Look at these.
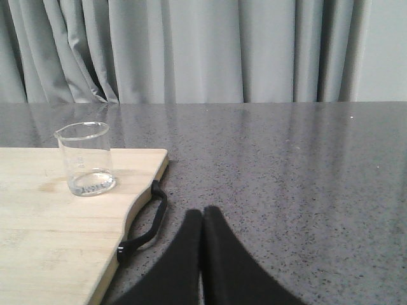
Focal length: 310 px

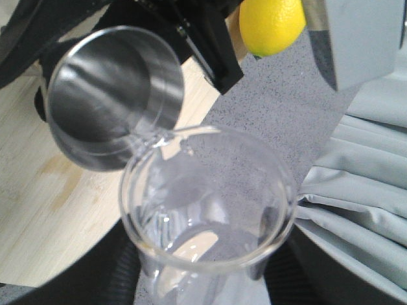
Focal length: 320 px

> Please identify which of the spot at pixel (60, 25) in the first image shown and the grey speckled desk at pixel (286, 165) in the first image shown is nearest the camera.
the grey speckled desk at pixel (286, 165) in the first image shown
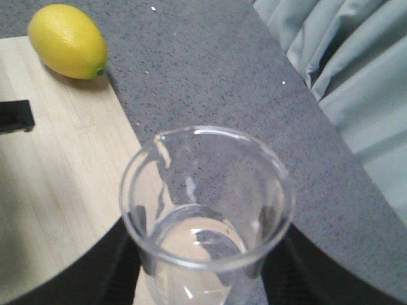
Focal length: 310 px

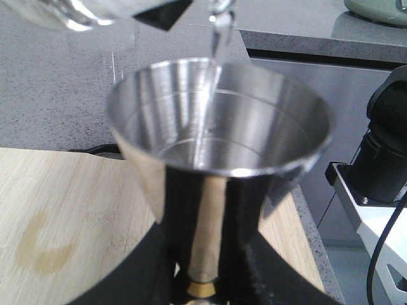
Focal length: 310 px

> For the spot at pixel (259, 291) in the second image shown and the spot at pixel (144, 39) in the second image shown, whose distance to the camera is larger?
The spot at pixel (144, 39) in the second image shown is more distant.
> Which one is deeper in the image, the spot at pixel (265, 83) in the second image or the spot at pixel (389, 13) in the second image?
The spot at pixel (265, 83) in the second image is the farther one.
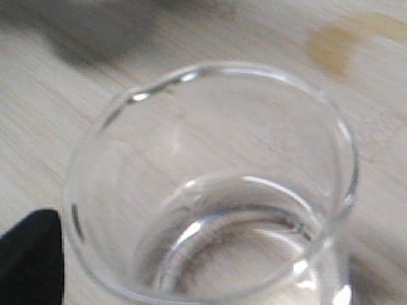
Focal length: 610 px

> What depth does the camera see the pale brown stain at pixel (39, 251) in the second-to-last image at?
About 8.0 inches.
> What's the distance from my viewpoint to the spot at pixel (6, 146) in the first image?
About 19.2 inches from the camera.
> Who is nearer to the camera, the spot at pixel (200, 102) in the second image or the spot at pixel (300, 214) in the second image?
That's the spot at pixel (200, 102) in the second image.
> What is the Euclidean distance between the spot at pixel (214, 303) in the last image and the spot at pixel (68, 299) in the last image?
Roughly 1.4 inches in a straight line.
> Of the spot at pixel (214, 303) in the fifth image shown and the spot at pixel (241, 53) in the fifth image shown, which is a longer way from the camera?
The spot at pixel (241, 53) in the fifth image shown sits farther back.
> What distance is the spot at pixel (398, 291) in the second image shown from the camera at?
Looks like 17.9 inches.
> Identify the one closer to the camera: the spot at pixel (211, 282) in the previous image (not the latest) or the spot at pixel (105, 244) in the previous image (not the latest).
Going with the spot at pixel (211, 282) in the previous image (not the latest).
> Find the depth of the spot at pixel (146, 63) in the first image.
28.6 inches from the camera.
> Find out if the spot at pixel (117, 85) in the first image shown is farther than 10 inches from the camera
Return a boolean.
True
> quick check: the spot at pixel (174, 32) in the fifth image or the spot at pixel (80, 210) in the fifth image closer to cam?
The spot at pixel (80, 210) in the fifth image.
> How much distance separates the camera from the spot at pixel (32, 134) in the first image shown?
Its depth is about 21.2 inches.
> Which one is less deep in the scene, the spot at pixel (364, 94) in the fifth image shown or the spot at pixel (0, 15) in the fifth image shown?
the spot at pixel (364, 94) in the fifth image shown
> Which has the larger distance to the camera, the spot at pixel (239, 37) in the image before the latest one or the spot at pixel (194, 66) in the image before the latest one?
The spot at pixel (239, 37) in the image before the latest one is the more distant one.
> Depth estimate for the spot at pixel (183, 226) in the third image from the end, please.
Looks like 5.1 inches.
